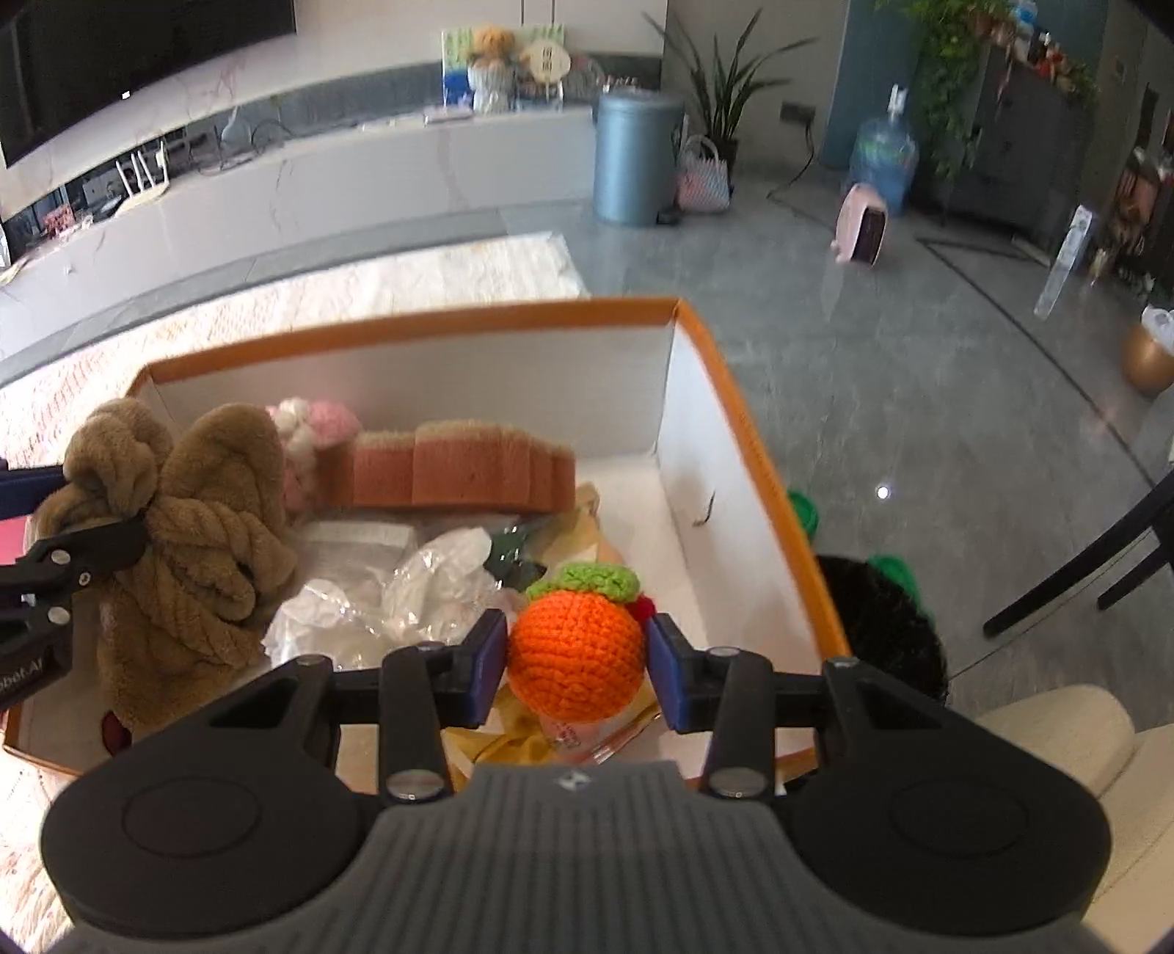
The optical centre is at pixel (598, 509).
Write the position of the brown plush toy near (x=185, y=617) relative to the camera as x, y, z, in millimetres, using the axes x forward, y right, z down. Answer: (162, -149, 46)
